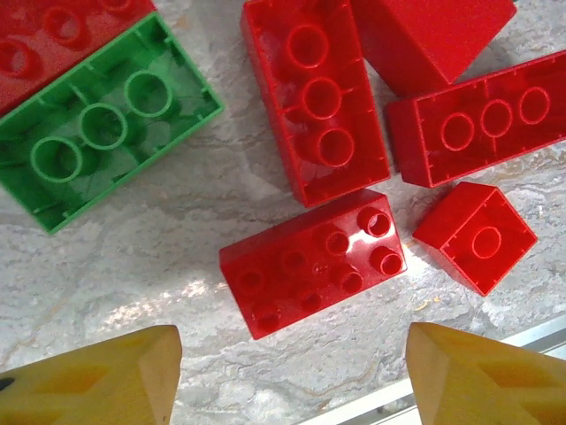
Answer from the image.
Does the right half of the photo contain less or more of the green lego at (130, 102) than the left half?
Less.

A person stands across from the camera looking straight at it. To that person, is the green lego at (130, 102) on the right or left side of the red lego at (295, 269)?
Right.

Sliding a ruler held flat across the picture from its bottom edge upward, which of the green lego at (130, 102) or the red lego at (295, 269) does the ruler reach first?
The red lego.

